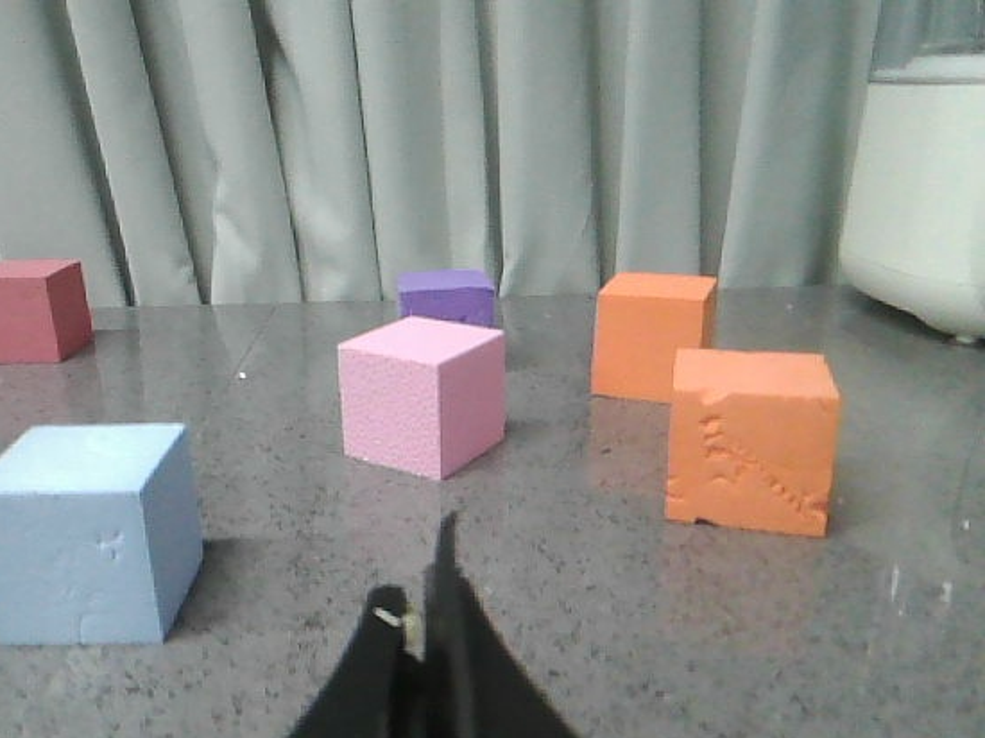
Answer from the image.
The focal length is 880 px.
The resting block at (83,520) is the target; the vertical direction the purple cube at (445,294) needs to travel in the image is down.
Pushing the resting block at (83,520) to the purple cube at (445,294) moves it, in depth from the camera, farther
As viewed by the camera, the purple cube at (445,294) sits, relative to the gripper fingers, on the right.
Since the resting block at (83,520) won't move, the purple cube at (445,294) must go to the left in the image to meet it.
